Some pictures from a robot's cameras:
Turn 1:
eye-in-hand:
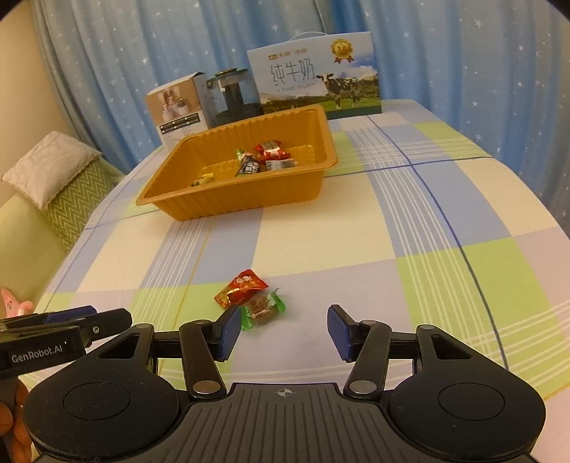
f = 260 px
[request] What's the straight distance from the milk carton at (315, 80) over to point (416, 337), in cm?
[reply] 58.0
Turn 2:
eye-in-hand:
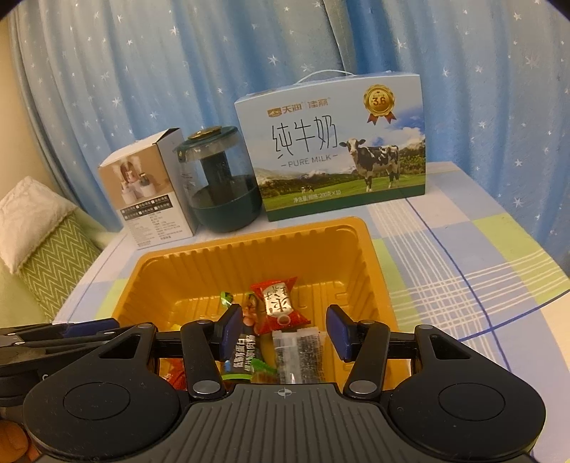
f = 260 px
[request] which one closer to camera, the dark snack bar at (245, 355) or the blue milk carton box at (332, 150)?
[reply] dark snack bar
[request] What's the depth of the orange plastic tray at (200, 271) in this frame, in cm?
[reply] 30.4
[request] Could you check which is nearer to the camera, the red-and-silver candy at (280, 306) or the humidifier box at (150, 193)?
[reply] red-and-silver candy
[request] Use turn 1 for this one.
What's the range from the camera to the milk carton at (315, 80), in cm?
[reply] 50.3
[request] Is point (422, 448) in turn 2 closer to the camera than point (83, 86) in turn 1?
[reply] yep
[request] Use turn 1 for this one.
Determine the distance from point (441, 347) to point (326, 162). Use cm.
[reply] 24.1
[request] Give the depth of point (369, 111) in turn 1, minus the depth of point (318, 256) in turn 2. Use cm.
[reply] 26.0
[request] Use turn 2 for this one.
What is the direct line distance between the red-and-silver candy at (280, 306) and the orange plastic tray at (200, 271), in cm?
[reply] 11.3
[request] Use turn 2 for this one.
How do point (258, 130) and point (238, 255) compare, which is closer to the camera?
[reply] point (238, 255)
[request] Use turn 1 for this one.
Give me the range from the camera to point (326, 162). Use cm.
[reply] 28.0
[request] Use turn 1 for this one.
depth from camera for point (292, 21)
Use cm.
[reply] 53.0
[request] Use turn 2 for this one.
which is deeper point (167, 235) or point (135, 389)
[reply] point (167, 235)
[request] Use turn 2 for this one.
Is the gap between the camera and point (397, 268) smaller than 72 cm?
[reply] yep
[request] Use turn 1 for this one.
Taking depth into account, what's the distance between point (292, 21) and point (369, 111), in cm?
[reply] 34.3
